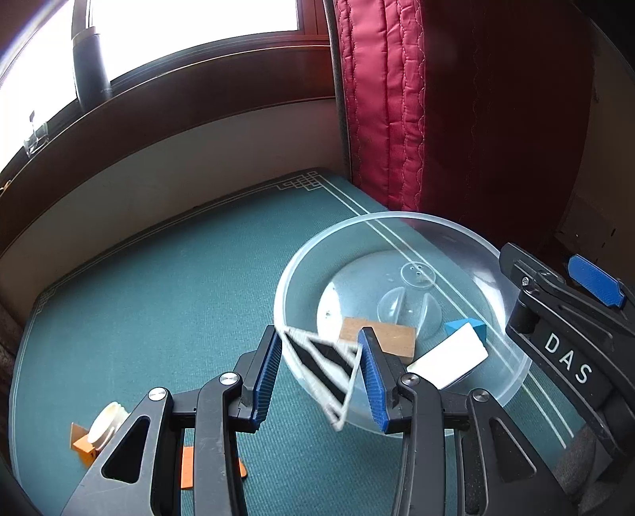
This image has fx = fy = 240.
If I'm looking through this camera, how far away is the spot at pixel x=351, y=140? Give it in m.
0.349 metres.
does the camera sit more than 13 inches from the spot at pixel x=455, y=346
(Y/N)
N.
